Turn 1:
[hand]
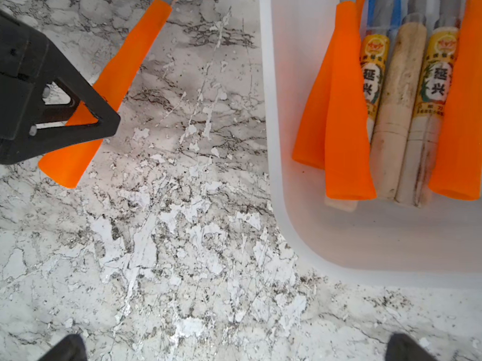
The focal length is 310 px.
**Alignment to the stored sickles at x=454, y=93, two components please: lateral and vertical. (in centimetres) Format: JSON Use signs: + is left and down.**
{"left_cm": -15.8, "down_cm": -3.9}

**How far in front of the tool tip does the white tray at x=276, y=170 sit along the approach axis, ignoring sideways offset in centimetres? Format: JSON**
{"estimate_cm": 11.1}

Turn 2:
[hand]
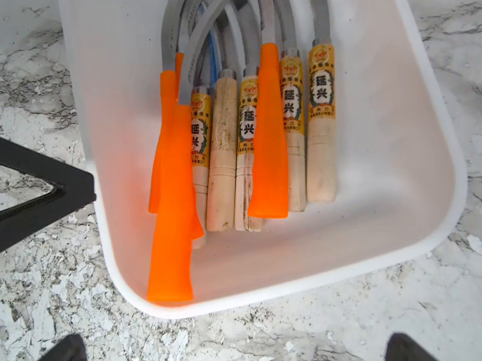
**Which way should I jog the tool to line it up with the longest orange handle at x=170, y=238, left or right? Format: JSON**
{"estimate": "left"}

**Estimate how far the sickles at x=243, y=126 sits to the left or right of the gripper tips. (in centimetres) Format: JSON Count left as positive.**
{"left_cm": -1.2}

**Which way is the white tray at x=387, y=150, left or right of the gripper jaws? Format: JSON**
{"estimate": "right"}

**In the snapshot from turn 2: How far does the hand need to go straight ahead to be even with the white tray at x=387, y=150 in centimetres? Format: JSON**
{"estimate_cm": 19.2}

